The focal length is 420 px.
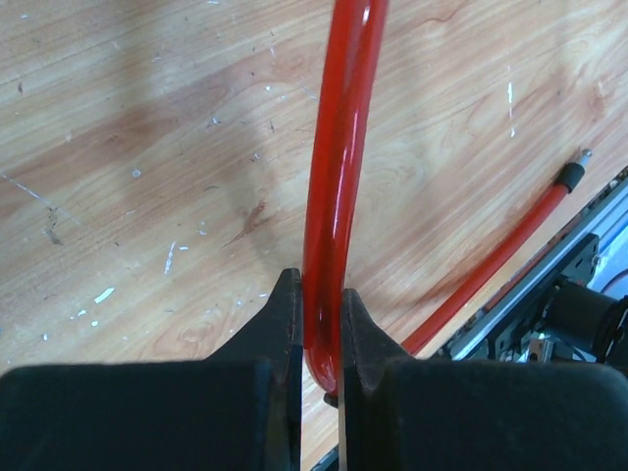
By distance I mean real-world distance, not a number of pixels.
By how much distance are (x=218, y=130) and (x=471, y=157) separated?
0.627 feet

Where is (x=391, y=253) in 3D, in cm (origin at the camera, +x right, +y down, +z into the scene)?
(5.2, 1.2, 28.3)

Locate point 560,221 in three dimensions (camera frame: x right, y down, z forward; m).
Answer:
(0.253, -0.015, 0.423)

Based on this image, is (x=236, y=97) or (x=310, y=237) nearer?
(x=310, y=237)

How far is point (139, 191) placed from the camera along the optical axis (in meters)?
0.177

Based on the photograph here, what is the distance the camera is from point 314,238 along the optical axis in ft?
0.374

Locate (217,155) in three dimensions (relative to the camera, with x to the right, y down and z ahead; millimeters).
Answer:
(-43, -36, 191)

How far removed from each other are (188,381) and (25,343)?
0.573 feet

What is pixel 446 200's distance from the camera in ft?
0.981

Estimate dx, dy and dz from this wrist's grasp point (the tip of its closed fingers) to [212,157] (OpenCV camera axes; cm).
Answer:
(-5.0, -5.5, 4.1)

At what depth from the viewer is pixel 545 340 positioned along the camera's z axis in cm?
45.4

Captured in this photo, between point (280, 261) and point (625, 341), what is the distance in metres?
0.337

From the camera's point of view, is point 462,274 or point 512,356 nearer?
point 462,274

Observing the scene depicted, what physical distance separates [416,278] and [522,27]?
0.619 feet

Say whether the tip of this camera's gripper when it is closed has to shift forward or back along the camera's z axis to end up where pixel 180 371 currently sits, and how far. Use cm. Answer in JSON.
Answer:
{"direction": "back", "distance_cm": 11.4}

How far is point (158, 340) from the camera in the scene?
0.205 meters

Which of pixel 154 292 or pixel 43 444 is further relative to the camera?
pixel 154 292

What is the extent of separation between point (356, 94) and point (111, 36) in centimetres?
10.4

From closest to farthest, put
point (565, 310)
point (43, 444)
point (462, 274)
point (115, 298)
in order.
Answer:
point (43, 444) → point (115, 298) → point (462, 274) → point (565, 310)

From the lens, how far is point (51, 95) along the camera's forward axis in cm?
15.0

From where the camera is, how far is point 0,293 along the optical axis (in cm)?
16.0

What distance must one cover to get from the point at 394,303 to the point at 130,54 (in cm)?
22.4

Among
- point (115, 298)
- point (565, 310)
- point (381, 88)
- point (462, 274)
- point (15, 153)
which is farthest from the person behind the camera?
point (565, 310)

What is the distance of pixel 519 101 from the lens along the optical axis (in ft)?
1.023

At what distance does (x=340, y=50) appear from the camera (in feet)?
0.330

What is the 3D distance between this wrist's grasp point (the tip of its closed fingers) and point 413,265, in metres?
0.167

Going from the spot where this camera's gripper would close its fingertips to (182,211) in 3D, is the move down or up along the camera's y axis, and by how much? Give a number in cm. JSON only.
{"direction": "up", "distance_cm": 3.1}
